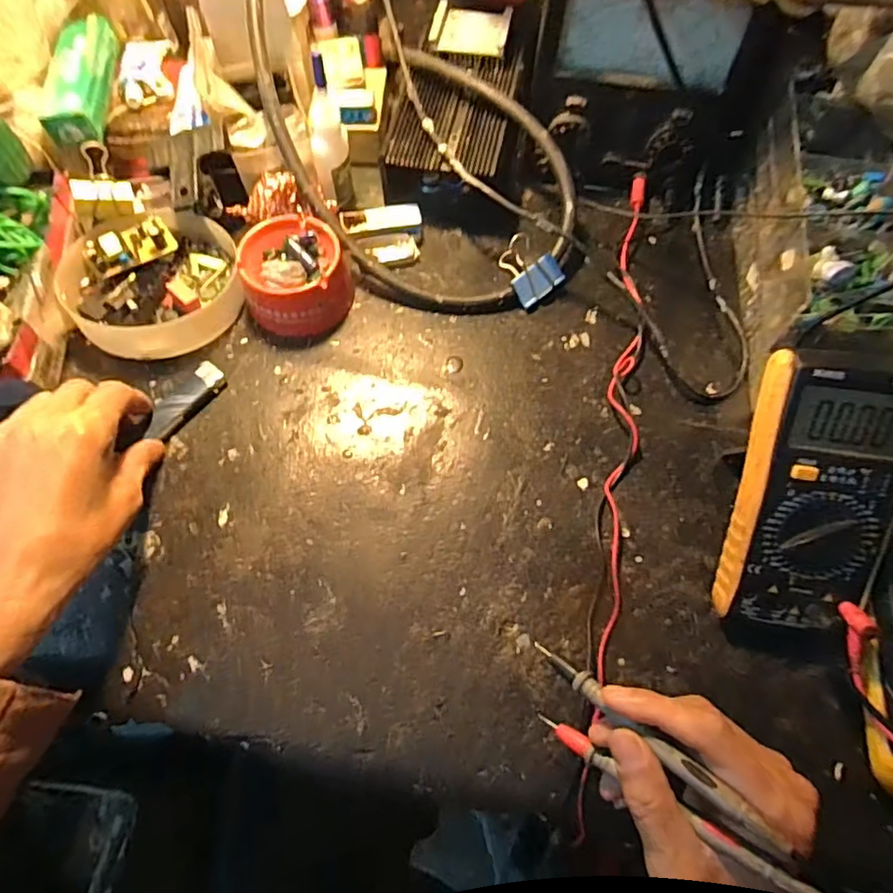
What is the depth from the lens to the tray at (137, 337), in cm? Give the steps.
Edge pixels: (54, 288), (243, 288)
Physical size across the view ~ 15.0 cm
Apparent size = 243 - 54 = 189 px
Focal length ~ 570 px
Distance = focal length * physical size / apparent size = 570 * 15.0 / 189 = 45.2 cm
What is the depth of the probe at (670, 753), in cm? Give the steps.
Edge pixels: (534, 642), (789, 858)
Physical size across the view ~ 16.5 cm
Apparent size = sqrt((789 - 534)**2 + (858 - 642)**2) = 334 px
Distance = focal length * physical size / apparent size = 570 * 16.5 / 334 = 28.2 cm
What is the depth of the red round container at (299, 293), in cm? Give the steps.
Edge pixels: (293, 214), (293, 342)
Physical size across the view ~ 10.2 cm
Apparent size = 342 - 214 = 128 px
Distance = focal length * physical size / apparent size = 570 * 10.2 / 128 = 45.4 cm
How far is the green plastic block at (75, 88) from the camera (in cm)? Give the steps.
Edge pixels: (92, 13), (68, 146)
Physical size across the view ~ 11.1 cm
Apparent size = sqrt((92 - 68)**2 + (146 - 13)**2) = 135 px
Distance = focal length * physical size / apparent size = 570 * 11.1 / 135 = 46.9 cm
